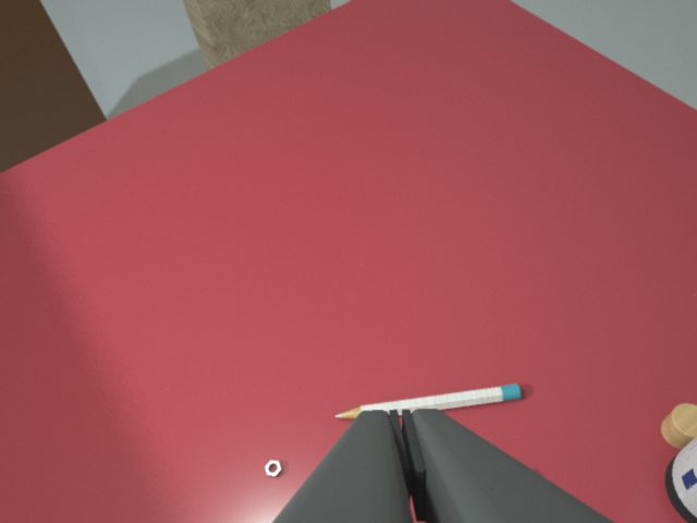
* **3D distance between the cylinder at <681, 425> and the pencil at <443, 400>:** 15.1 cm
* **pixel <406, 150> depth:** 58.0 cm
* **sensor-to-pixel <8, 73> distance:** 135.9 cm
* **the nut at <268, 469> z-depth:** 41.4 cm
* **lens-to-cylinder at <681, 425> distance:** 38.4 cm
* **which farther pixel <86, 114> or the pencil at <443, 400>:** pixel <86, 114>
